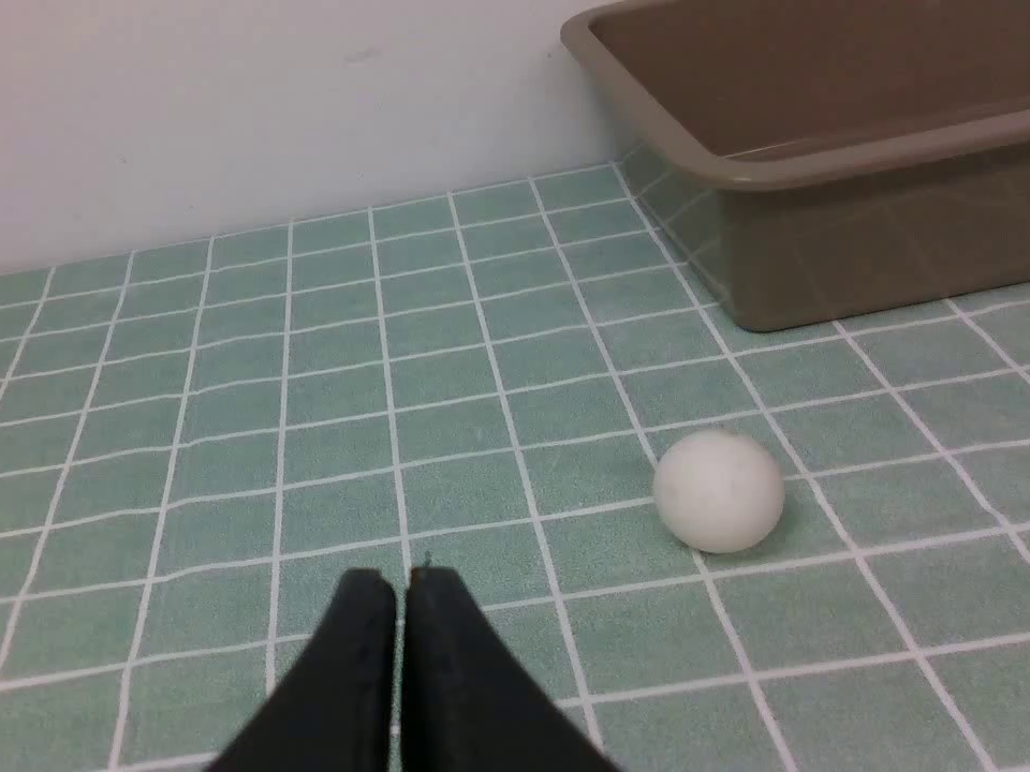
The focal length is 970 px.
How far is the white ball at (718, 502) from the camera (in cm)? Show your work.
True size ≈ 4.0 cm
Edge pixels: (718, 429), (718, 552)
Size in pixels = 552 − 429 = 123 px
Distance from the camera = focal length × true size ÷ size in pixels = 970 × 4.0 ÷ 123 = 31.5 cm
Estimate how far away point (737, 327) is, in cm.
41.3
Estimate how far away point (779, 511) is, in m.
0.313
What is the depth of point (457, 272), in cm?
48.6
